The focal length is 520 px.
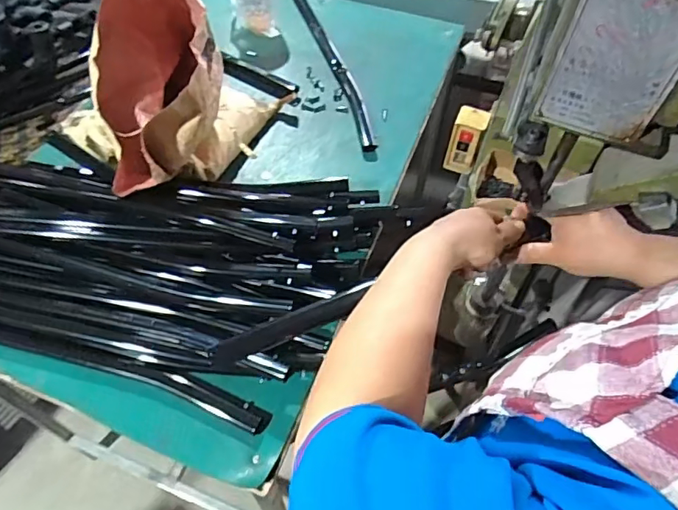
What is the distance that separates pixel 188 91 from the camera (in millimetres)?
643

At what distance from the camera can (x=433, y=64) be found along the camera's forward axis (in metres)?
1.08

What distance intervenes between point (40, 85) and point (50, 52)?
0.07 meters

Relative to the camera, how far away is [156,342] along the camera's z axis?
67.4cm

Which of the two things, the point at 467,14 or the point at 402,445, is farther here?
the point at 467,14

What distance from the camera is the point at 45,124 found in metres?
0.93

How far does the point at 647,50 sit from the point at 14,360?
0.76 metres

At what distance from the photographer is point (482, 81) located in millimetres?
1991

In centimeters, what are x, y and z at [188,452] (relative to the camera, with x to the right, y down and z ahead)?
(-18.0, 23.5, 62.7)

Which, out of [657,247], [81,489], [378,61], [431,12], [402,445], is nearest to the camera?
[402,445]

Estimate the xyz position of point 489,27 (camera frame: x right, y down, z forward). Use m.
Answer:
(0.248, -0.376, 0.861)

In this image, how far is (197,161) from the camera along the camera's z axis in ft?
2.66

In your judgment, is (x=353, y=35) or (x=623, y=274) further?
(x=353, y=35)

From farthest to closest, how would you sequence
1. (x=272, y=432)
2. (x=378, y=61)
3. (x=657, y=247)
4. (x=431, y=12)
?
(x=431, y=12) > (x=378, y=61) > (x=272, y=432) > (x=657, y=247)

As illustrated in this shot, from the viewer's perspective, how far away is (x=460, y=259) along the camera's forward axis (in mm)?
475

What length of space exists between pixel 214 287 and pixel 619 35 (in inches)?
20.75

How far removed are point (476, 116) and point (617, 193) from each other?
468 millimetres

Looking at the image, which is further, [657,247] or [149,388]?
[149,388]

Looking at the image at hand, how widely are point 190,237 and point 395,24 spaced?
71.5cm

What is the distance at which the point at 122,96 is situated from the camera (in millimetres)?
729

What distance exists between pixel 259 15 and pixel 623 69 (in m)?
0.89

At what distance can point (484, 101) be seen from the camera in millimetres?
2003

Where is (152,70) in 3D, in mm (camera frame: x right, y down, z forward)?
(-279, -276, 766)
